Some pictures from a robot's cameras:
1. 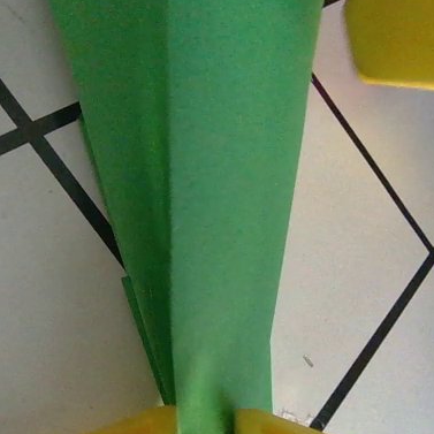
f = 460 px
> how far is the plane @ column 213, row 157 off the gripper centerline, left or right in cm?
0.2 right
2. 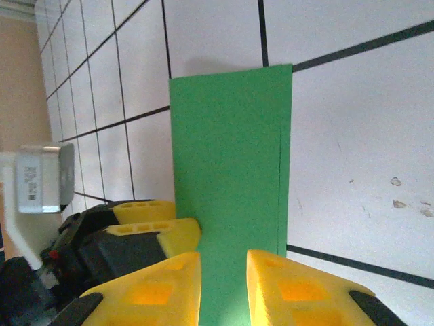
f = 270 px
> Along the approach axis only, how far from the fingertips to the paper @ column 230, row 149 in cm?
9.4
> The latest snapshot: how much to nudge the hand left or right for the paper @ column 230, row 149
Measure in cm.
0.7 right
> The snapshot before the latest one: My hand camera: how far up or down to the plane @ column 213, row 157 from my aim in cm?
4.5 up
